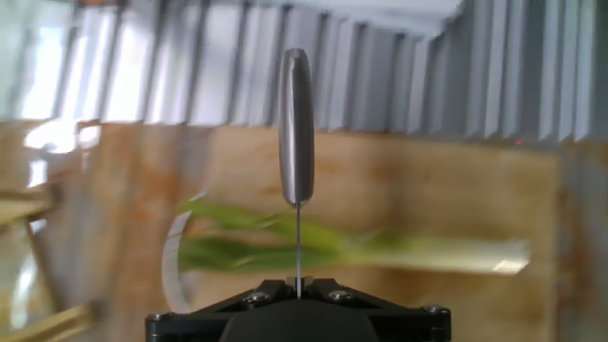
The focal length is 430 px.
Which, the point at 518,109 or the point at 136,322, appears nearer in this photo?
the point at 136,322

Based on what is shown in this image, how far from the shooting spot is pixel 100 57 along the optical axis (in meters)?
0.414

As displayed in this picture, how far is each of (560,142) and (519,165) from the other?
6.7 cm

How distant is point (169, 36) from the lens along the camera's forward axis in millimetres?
423

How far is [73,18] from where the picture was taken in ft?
1.365

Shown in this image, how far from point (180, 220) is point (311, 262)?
0.127 m

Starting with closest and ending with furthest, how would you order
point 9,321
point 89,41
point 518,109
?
point 9,321
point 89,41
point 518,109

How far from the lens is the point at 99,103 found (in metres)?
0.409

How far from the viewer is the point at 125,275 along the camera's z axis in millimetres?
391

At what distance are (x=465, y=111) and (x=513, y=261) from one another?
15.4 centimetres

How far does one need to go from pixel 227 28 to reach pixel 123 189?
185mm

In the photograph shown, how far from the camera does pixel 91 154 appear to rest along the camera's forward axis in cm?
40.1

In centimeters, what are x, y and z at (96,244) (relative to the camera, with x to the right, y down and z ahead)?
(-19.1, 7.1, 39.2)

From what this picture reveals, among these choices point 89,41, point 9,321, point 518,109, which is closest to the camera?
point 9,321

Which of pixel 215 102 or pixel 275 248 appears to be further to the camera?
pixel 215 102

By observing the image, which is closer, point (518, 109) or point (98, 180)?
point (98, 180)

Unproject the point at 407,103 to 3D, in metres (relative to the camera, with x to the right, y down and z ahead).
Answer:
(0.102, -0.065, 0.438)

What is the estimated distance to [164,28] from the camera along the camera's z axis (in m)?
0.423

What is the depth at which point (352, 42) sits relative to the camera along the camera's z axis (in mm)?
440

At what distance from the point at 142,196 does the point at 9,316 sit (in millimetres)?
153

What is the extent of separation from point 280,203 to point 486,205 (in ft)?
0.650

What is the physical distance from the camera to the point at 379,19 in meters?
0.441

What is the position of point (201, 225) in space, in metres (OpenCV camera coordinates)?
(-0.096, 0.054, 0.391)
